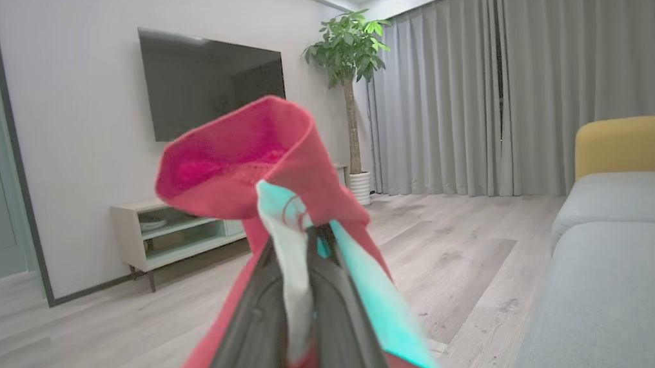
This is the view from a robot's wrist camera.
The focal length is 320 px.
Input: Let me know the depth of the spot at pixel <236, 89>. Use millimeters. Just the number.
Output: 2414
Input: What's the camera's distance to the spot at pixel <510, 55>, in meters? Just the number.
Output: 3.07
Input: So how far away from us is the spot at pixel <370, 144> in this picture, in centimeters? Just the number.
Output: 402
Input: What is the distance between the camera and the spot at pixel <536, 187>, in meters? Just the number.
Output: 3.10
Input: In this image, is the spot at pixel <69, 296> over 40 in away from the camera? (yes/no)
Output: yes
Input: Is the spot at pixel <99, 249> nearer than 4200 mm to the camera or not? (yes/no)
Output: yes
